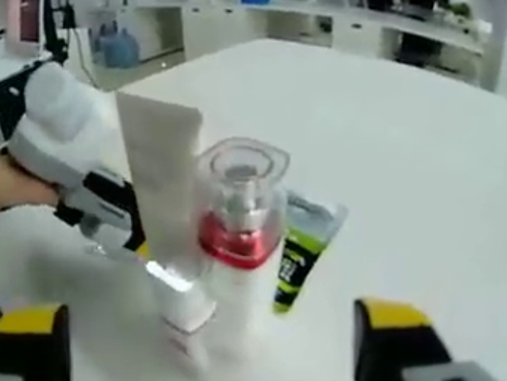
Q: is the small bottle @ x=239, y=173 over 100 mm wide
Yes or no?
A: no
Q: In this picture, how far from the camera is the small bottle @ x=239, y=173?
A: around 13.6 cm
